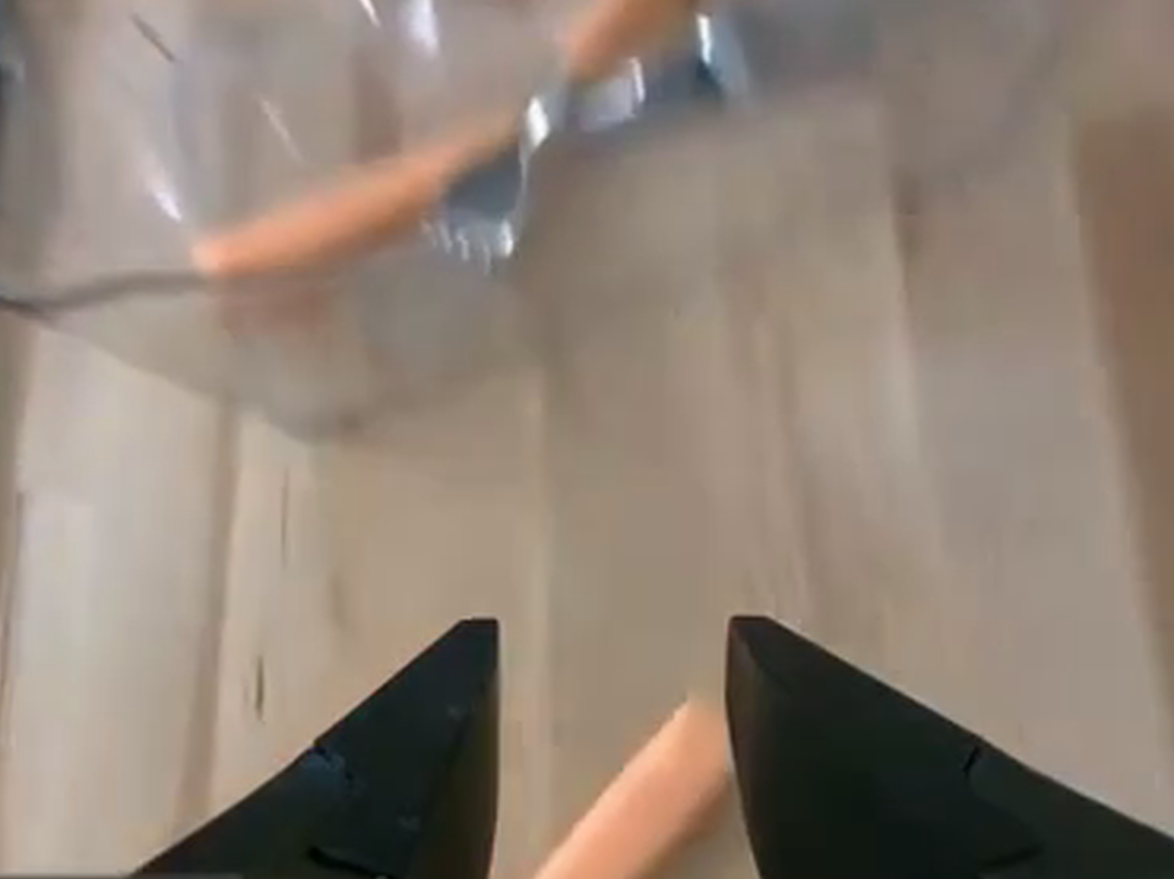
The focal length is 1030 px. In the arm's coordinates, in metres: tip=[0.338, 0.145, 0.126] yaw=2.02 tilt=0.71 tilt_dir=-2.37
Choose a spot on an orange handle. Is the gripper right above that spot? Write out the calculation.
Orange handle: pixel (599, 839)
Going straight down, the gripper lands at: (730, 748)
Error right in the image ≈ -0.031 m
Error up in the image ≈ -0.020 m
Image right, in the arm's axes = (cos(yaw), sin(yaw)) = (cos(2.02), sin(2.02)) = (-0.434, 0.901)
Image up, in the arm's axes = (-sin(yaw), cos(yaw)) = (-0.901, -0.434)
Move = error right * image right + error up * image up = -0.031 * (-0.434, 0.901) + (-0.020) * (-0.901, -0.434) = (0.031, -0.019) m
Goal = tip + move = (0.338, 0.145) + (0.031, -0.019) = (0.369, 0.126) m
Distance to move = sqrt(0.031^2 + (-0.019)^2) = 0.036 m
Lined up (within 0.02 m)? 0.036 >= 0.02, so no
